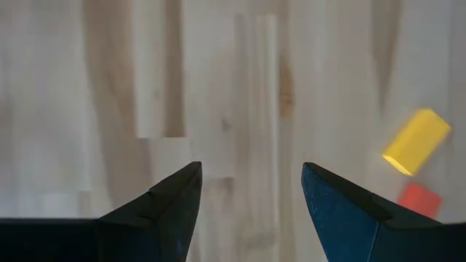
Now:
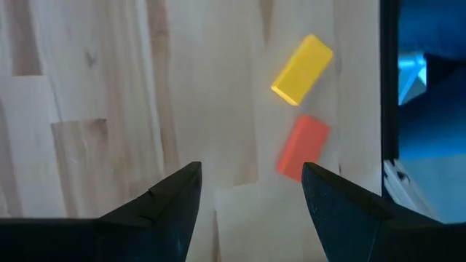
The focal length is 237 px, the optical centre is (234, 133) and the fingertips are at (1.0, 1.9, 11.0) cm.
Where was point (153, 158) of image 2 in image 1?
[270, 215]
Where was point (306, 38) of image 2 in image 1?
[422, 112]
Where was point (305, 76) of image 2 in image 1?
[421, 149]
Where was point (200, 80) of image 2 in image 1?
[318, 145]
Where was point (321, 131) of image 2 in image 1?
[431, 199]
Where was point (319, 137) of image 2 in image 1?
[429, 205]
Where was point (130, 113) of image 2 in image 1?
[255, 173]
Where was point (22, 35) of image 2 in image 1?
[173, 102]
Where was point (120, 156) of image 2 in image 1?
[242, 211]
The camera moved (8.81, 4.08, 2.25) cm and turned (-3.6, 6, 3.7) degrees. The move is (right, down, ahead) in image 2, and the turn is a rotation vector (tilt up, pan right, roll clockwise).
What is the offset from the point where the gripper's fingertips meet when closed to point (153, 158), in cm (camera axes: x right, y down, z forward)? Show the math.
Same point in image 1: (270, 215)
Lens distortion: small
With the camera's turn undone = (270, 215) rotated by (3.6, -6, -3.7) degrees = (249, 196)
Shift in x = 249 − 153 = 96 px
Pixels from centre = 249 − 234 = 15 px
Depth = (focal length × move right − pixels from centre × move ahead) / shift = (237 × 8.81 − 15 × 2.25) / 96 = (2087.97 − 33.75) / 96 = 2054.22 / 96 = 21.4 cm
Right of the camera = (x − centre x) × depth / focal length = (153 − 234) × 21.4 / 237 = -7.3 cm
Down from the camera = (y − centre y) × depth / focal length = (158 − 133) × 21.4 / 237 = 2.3 cm
Offset = (right, down, depth) − fingertips = (-7.3, 2.3, 21.4) − (1.0, 1.9, 11.0) = (-8.3, 0.4, 10.4) cm
Between the fingers? no
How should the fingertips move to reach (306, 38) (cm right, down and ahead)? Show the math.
Same point in image 1: (422, 112)
Lens distortion: small
With the camera's turn undone = (422, 112) rotated by (3.6, -6, -3.7) degrees = (384, 88)
Shift in x = 384 − 306 = 78 px
Pixels from centre = 384 − 234 = 150 px
Depth = (focal length × move right − pixels from centre × move ahead) / shift = (237 × 8.81 − 150 × 2.25) / 78 = (2087.97 − 337.5) / 78 = 1750.47 / 78 = 22.4 cm
Right of the camera ≈ 6.9 cm
Down from the camera ≈ -9.1 cm
Offset = (right, down, depth) − fingertips = (6.9, -9.1, 22.4) − (1.0, 1.9, 11.0) = (5.9, -11.0, 11.4) cm
Between the fingers? no
